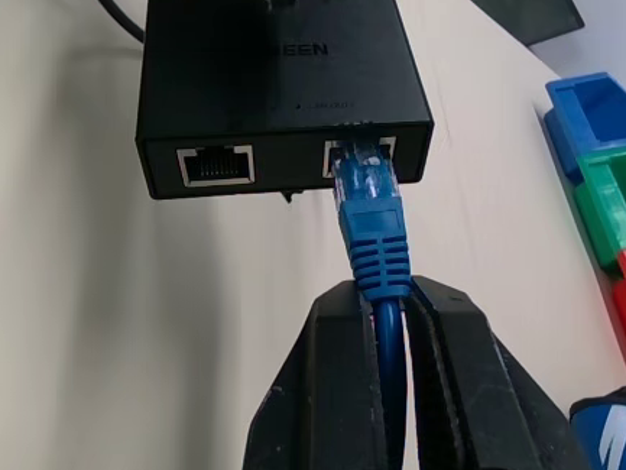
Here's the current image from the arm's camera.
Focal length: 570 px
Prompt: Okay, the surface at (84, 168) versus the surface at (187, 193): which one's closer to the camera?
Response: The surface at (187, 193).

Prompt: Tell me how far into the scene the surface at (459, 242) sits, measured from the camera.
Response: 36.6 cm.

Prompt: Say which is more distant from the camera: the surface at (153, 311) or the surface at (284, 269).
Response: The surface at (284, 269).

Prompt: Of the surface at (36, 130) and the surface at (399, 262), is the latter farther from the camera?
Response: No.

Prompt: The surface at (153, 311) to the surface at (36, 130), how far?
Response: 8.1 cm.

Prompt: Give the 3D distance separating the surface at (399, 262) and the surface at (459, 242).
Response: 28.0 cm.

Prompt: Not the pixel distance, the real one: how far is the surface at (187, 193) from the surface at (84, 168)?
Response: 11.1 cm.

